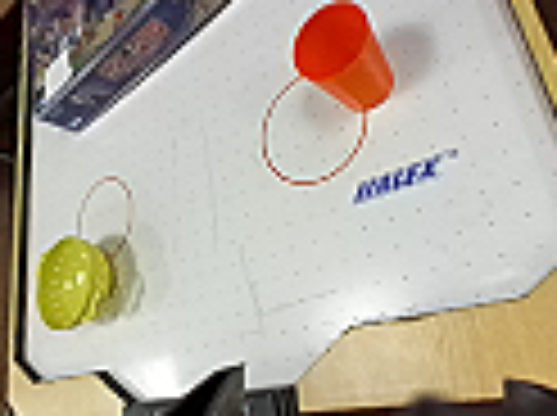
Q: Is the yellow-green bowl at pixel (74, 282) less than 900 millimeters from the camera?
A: Yes
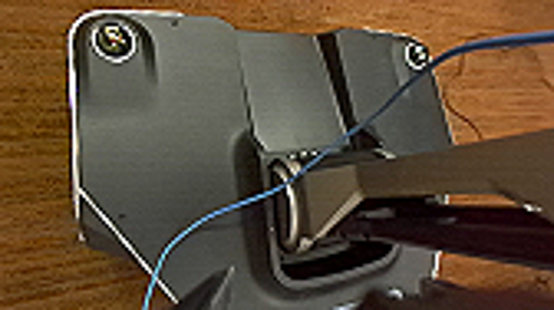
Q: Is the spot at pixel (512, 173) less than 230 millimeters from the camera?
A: Yes
